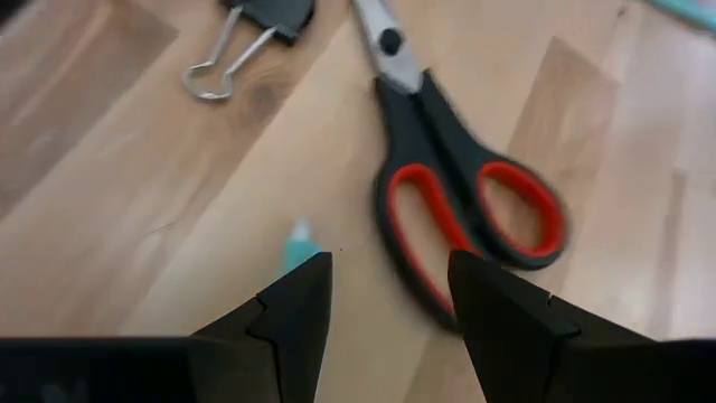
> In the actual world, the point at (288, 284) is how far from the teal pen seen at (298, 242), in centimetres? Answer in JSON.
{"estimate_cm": 4.2}
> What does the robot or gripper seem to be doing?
It seems to be reaching toward a teal, pointed object on the table, perhaps to pick it up.
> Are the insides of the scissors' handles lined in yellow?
No, they're red.
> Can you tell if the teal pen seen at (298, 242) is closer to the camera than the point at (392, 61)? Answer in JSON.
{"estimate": true}
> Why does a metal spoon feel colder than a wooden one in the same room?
Metal conducts heat away from your hand faster than wood does, even though both are at the same temperature.
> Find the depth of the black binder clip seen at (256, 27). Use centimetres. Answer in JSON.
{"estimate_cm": 13.6}
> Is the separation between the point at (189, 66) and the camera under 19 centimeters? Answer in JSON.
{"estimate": true}
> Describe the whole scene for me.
A black two-fingered gripper is open above a wooden surface with stationery scattered on it. A pair of scissors lies near the middle, with a binder clip toward the top left and a teal, light-tipped object between the fingers. Part of another teal item shows at the top right corner, and the picture is a bit blurry.
